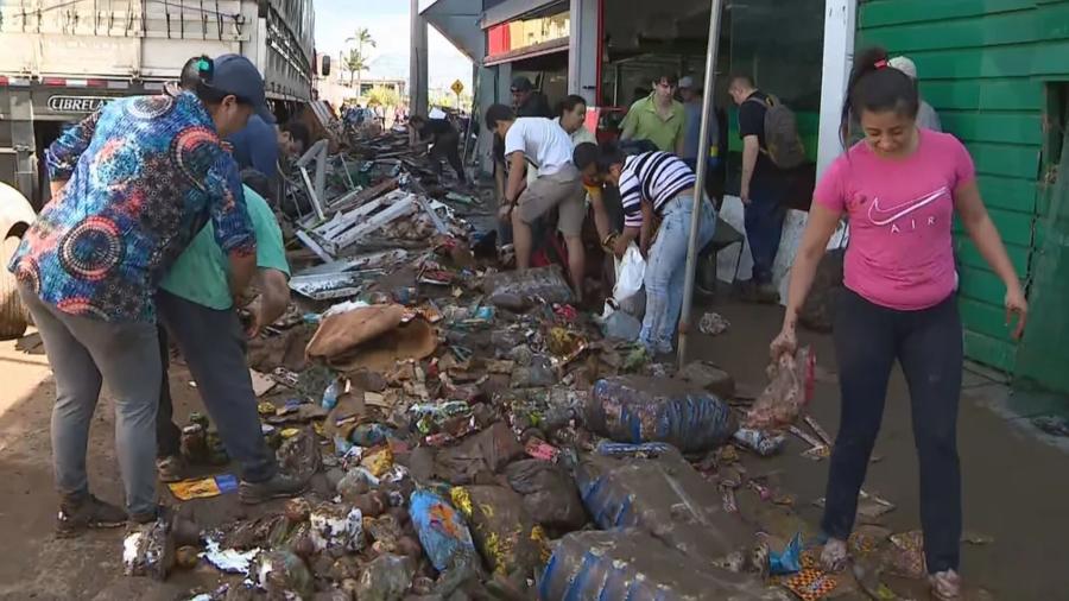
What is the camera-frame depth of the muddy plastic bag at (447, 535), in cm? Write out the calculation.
Opposite edges: (422, 487), (457, 566)
True size parallel to the image plane ~ 30.7 cm
Size in pixels = sqrt((457 - 422)**2 + (566 - 487)**2) = 86 px
Focal length ~ 960 px
Depth = focal length * true size / size in pixels = 960 * 30.7 / 86 = 342.7 cm
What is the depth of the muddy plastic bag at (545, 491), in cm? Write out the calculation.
Opposite edges: (525, 459), (573, 530)
True size parallel to the image plane ~ 33.8 cm
Size in pixels = sqrt((573 - 525)**2 + (530 - 459)**2) = 86 px
Depth = focal length * true size / size in pixels = 960 * 33.8 / 86 = 377.3 cm
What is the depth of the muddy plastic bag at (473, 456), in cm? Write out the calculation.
Opposite edges: (436, 476), (518, 437)
True size parallel to the image plane ~ 39.9 cm
Size in pixels = sqrt((518 - 436)**2 + (476 - 437)**2) = 91 px
Depth = focal length * true size / size in pixels = 960 * 39.9 / 91 = 420.9 cm
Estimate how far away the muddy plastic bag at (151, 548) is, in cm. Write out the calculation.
Opposite edges: (160, 517), (160, 579)
True size parallel to the image plane ~ 21.4 cm
Size in pixels = 579 - 517 = 62 px
Depth = focal length * true size / size in pixels = 960 * 21.4 / 62 = 331.4 cm
